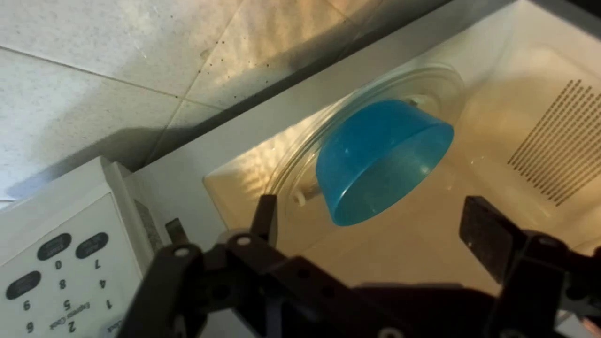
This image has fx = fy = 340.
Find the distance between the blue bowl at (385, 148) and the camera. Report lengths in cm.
About 23.2 centimetres from the camera.
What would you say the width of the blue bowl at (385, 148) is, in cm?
I'd say 9.7 centimetres.
